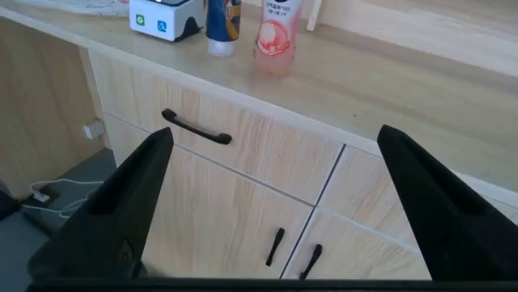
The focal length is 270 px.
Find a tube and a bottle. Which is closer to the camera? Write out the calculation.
Tube: pixel (222, 23), depth ≈ 42.0 cm
Bottle: pixel (278, 36), depth ≈ 37.9 cm
Comparison: 37.9 < 42.0
Closer: bottle
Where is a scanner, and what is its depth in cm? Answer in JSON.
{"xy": [162, 16], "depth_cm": 45.1}
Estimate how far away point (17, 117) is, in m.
1.085
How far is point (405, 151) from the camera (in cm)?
10.2
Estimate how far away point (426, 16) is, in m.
0.597
